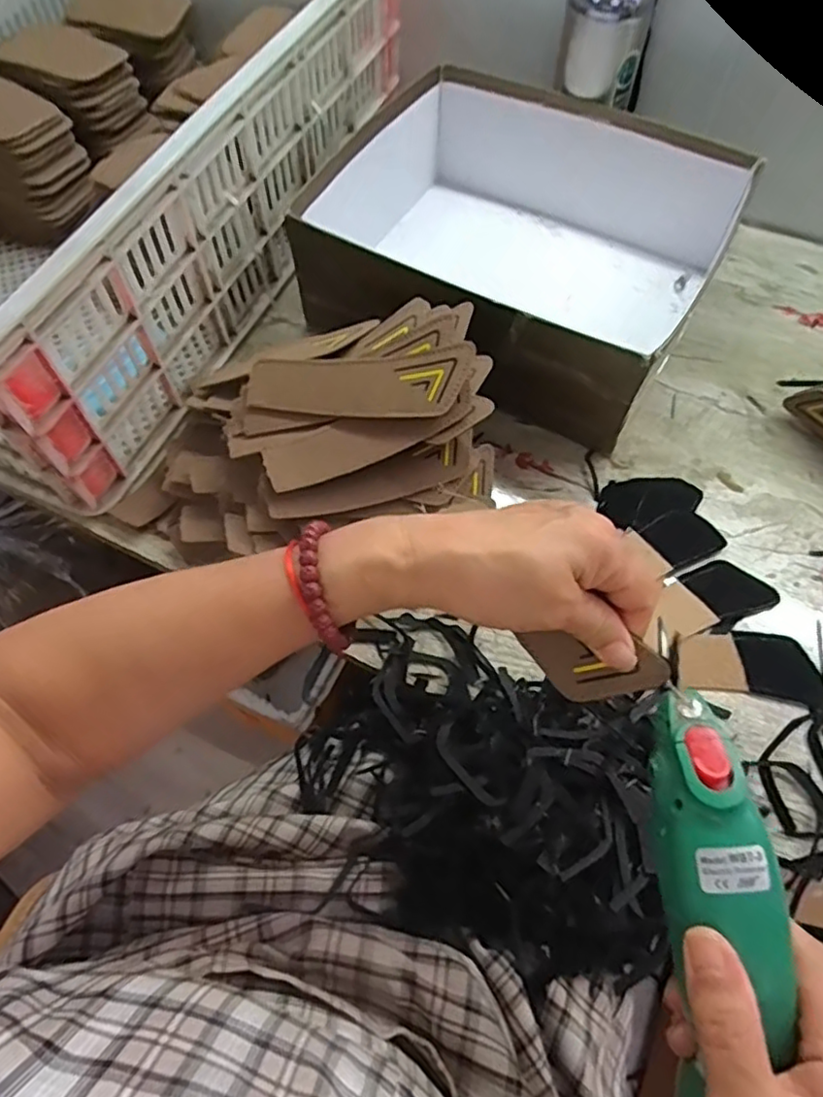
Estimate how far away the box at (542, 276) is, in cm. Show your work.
Opposite edges: (326, 164), (689, 319)
True size: about 35.6 cm
Apparent size = sqrt((689 - 326)^2 + (319 - 164)^2) = 395 px
Focal length: about 640 px
Distance from the camera = focal length * true size / apparent size = 640 * 35.6 / 395 = 57.7 cm
